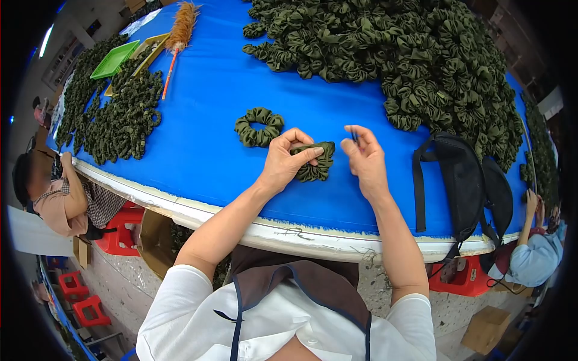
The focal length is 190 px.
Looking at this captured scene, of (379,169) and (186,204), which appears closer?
(379,169)

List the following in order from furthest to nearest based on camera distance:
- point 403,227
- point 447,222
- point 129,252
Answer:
point 129,252 → point 447,222 → point 403,227

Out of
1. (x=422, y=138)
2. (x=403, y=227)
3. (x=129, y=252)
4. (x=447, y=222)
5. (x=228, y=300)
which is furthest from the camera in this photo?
(x=129, y=252)

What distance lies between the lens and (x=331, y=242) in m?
0.34

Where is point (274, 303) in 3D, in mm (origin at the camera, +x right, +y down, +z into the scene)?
(-24, 187, 226)

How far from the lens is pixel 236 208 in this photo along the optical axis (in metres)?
0.31

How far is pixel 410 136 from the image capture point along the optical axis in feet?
1.23

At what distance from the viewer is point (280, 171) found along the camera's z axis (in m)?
0.30

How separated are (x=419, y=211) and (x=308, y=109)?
1.168 feet

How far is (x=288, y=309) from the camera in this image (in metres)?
0.22

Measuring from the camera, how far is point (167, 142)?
43.6cm

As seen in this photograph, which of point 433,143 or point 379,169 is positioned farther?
point 433,143

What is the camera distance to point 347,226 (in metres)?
0.35

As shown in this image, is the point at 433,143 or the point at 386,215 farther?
the point at 433,143

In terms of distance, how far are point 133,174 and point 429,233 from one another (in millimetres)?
817

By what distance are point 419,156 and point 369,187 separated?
18.1 centimetres

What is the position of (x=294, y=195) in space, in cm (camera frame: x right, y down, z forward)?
(0.9, 3.7, 36.6)

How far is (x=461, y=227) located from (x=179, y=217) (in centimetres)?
66.5

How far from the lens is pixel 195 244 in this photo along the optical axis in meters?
0.30

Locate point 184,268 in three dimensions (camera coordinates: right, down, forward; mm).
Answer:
(-181, 157, 251)

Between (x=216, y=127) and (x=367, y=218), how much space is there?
1.343 ft

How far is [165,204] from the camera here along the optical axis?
1.258 feet

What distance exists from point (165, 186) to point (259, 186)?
28.5cm
